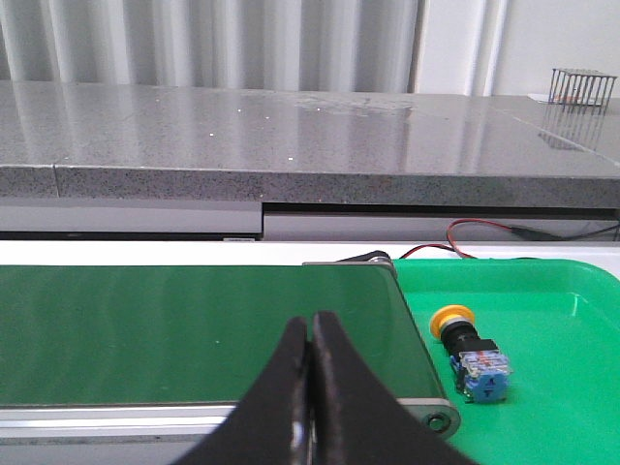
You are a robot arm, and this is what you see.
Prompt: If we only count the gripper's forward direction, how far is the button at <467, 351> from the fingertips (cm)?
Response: It's 20.1 cm.

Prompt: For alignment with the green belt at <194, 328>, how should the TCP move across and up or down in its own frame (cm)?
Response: The alignment correction needed for the green belt at <194, 328> in the end effector's frame is 7.8 cm to the left and 10.5 cm down.

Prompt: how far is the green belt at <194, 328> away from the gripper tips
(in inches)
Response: That's about 8.5 in.

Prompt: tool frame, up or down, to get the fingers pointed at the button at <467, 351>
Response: To aim directly at the button at <467, 351>, the end effector must shift, in its own frame, down.

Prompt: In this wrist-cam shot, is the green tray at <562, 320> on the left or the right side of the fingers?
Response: Right, that's it.

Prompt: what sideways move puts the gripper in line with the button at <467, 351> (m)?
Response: Maybe 0.114 m to the right.

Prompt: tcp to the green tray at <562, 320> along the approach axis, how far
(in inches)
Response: Something like 11.3 in.

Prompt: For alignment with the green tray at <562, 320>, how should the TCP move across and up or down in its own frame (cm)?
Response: You'd move 23.1 cm to the right and 17.1 cm down.

